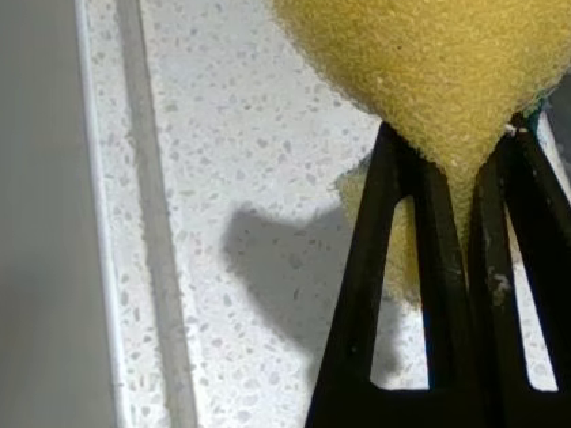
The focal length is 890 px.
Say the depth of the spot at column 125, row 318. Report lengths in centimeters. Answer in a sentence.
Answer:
In this image, the depth of the spot at column 125, row 318 is roughly 30.1 cm.
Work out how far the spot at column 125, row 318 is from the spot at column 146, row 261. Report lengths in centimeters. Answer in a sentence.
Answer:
The distance from the spot at column 125, row 318 to the spot at column 146, row 261 is 2.0 cm.
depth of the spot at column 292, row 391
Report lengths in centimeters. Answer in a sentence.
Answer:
The spot at column 292, row 391 appears at a camera distance of 31.6 cm.
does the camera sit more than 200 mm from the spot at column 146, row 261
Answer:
Yes
